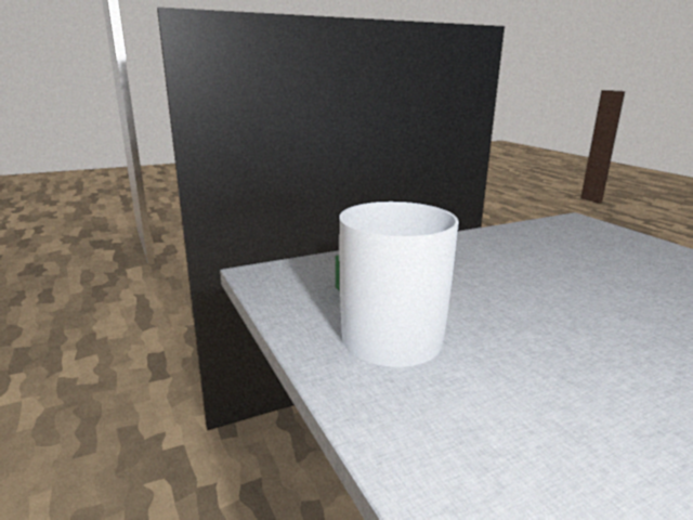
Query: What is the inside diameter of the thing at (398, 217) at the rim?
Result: 134 mm
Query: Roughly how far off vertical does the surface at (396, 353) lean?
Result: 3°
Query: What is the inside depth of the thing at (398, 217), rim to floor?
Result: 157 mm
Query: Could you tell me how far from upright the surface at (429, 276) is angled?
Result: 1°
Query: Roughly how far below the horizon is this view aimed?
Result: 22°
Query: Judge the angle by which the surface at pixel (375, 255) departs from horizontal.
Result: 90°
